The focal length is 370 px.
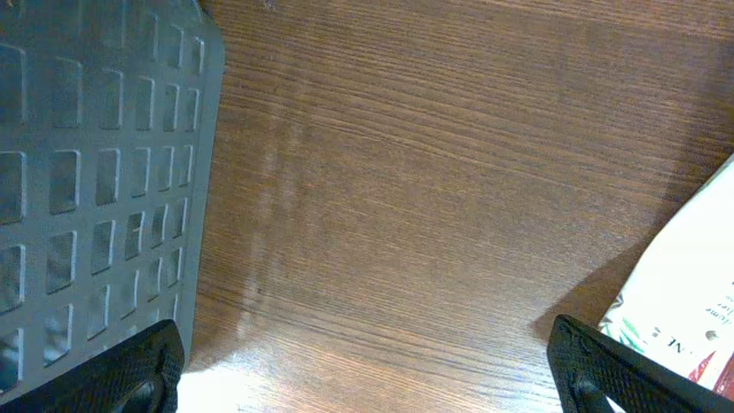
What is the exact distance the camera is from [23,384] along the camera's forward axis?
162 mm

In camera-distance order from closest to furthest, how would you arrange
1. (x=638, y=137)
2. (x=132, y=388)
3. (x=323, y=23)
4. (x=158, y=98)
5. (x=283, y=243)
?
(x=132, y=388), (x=158, y=98), (x=638, y=137), (x=323, y=23), (x=283, y=243)

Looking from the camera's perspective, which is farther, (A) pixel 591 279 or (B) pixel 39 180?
(A) pixel 591 279

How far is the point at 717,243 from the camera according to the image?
23.8cm

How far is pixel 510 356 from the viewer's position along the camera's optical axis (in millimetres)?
281

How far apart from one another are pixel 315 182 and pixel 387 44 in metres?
0.115

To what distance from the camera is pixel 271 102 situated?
0.951ft

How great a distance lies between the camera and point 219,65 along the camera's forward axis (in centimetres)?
28.5

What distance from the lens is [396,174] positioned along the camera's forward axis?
0.913 ft

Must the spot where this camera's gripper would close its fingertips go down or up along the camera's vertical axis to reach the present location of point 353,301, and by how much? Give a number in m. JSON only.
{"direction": "down", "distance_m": 0.042}

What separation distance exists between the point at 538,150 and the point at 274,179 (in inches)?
7.79

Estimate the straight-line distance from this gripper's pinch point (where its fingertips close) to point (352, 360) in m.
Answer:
0.232

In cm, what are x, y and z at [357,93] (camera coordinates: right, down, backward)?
(-0.8, -8.4, -27.6)

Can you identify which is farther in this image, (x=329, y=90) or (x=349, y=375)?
(x=349, y=375)

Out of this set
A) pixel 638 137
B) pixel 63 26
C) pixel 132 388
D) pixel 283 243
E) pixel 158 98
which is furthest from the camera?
pixel 283 243

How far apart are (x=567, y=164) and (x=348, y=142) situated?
6.13 inches

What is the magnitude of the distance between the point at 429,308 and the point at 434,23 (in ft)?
0.683

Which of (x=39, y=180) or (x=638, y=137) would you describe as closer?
(x=39, y=180)

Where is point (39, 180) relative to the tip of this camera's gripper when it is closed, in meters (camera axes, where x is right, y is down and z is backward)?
(-0.133, -0.045, -0.055)

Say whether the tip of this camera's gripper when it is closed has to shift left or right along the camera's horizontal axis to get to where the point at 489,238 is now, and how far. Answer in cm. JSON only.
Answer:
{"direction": "right", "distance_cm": 8.9}

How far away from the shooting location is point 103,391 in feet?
0.222

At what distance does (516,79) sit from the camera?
253mm

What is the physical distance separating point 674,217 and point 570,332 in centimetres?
22.0

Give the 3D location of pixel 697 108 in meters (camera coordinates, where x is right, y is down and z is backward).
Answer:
(0.210, -0.063, -0.234)

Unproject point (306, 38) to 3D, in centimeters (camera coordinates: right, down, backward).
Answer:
(-4.6, -12.6, -27.7)

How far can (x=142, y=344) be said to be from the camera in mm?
79

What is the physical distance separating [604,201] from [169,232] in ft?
0.990
